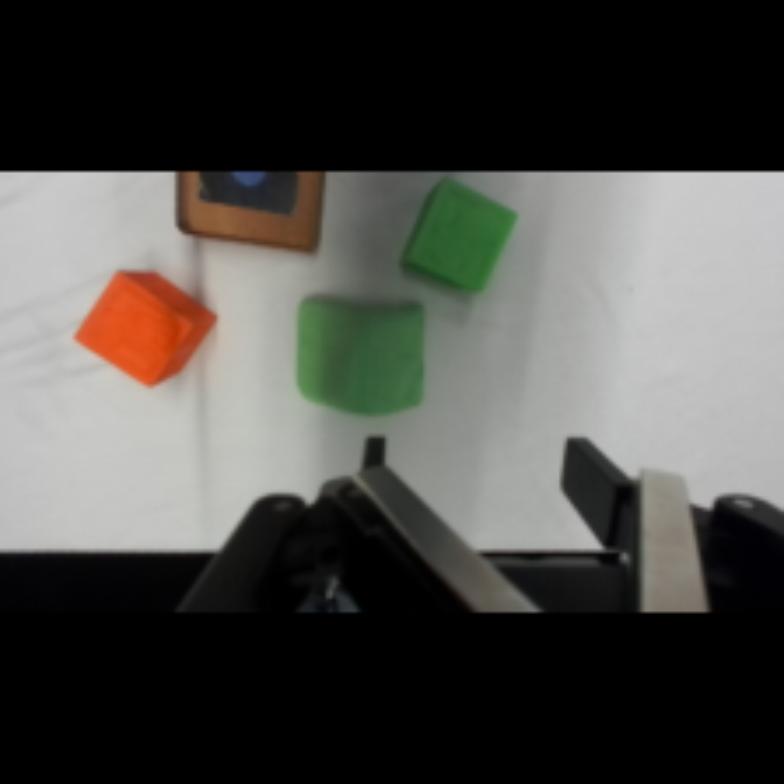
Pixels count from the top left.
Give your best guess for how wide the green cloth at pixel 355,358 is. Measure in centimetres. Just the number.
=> 9.3
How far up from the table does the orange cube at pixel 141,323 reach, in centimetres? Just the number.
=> 4.9
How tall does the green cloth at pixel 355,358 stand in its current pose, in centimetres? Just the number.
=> 4.3
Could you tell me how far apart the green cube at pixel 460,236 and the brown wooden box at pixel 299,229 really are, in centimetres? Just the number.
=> 10.6
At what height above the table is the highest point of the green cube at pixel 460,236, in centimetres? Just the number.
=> 5.2
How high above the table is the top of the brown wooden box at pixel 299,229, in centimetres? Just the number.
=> 3.9
